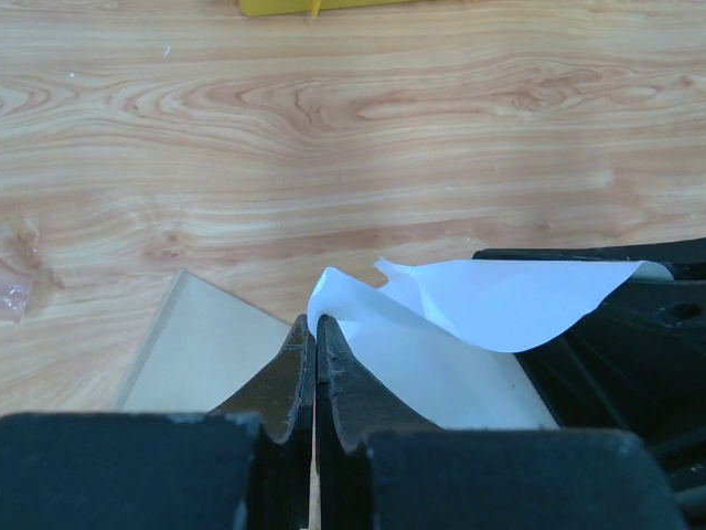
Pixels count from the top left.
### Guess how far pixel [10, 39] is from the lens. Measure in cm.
29.8 centimeters

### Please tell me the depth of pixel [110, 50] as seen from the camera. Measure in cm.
31.2 centimeters

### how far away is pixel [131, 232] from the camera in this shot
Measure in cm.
30.9 centimeters

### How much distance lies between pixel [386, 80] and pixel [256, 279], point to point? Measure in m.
0.175 meters

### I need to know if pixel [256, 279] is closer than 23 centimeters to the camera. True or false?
false

